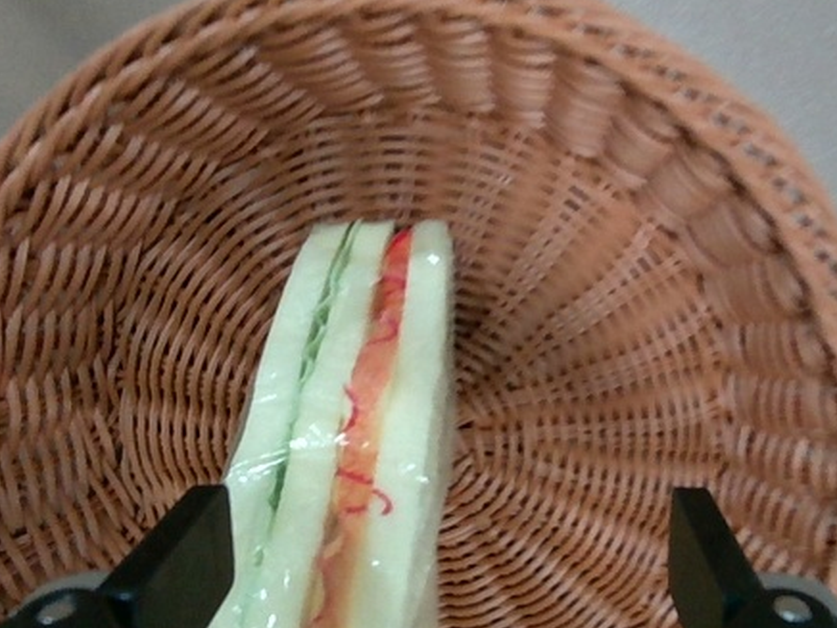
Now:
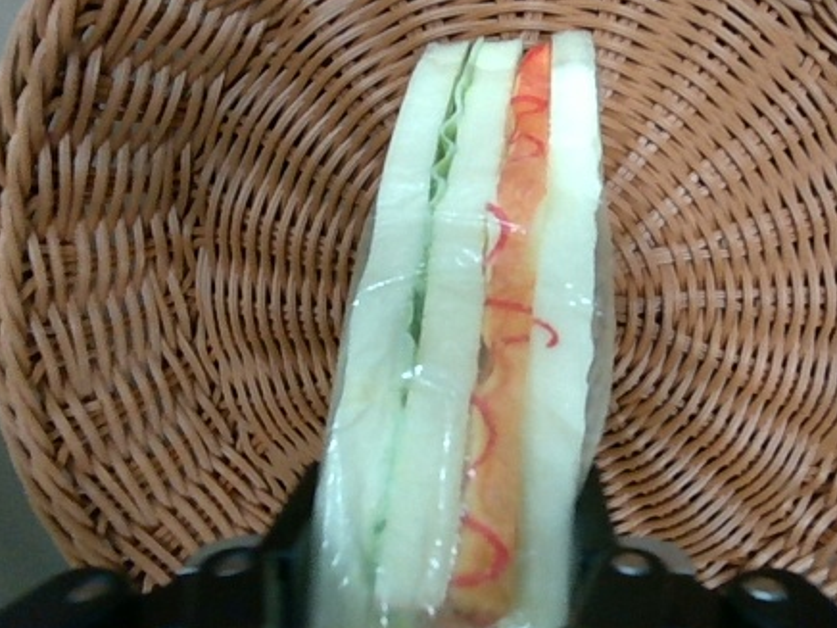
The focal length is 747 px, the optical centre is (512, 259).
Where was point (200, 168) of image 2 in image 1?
[122, 319]
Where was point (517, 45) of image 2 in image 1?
[389, 226]
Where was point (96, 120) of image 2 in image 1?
[26, 294]
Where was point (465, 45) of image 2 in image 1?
[345, 227]
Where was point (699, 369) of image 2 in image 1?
[558, 490]
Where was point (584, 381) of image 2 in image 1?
[420, 543]
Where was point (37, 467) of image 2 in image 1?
out of view
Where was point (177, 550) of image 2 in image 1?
out of view
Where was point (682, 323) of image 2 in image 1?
[540, 452]
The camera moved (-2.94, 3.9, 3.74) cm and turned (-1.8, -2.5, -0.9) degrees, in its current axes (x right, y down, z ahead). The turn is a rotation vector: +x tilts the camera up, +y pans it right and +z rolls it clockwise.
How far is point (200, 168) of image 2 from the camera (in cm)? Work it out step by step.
Same point in image 1: (122, 319)
Lens distortion: small
With the camera's turn undone = (122, 319) rotated by (1.8, 2.5, 0.9) degrees = (163, 289)
Shift in y = 289 − 168 = 121 px
Pixels from centre = 289 − 259 = 30 px
Depth = (focal length × move down − pixels from centre × move ahead) / shift = (747 × 3.9 − 30 × 3.74) / 121 = (2913.3 − 112.2) / 121 = 2801.1 / 121 = 23.1 cm
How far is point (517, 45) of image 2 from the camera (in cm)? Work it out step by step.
Same point in image 1: (389, 226)
Lens distortion: small
With the camera's turn undone = (389, 226) rotated by (1.8, 2.5, 0.9) degrees = (423, 201)
Shift in y = 201 − 45 = 156 px
Pixels from centre = 201 − 259 = -58 px
Depth = (focal length × move down − pixels from centre × move ahead) / shift = (747 × 3.9 − (-58) × 3.74) / 156 = (2913.3 − (-216.92)) / 156 = 3130.22 / 156 = 20.1 cm
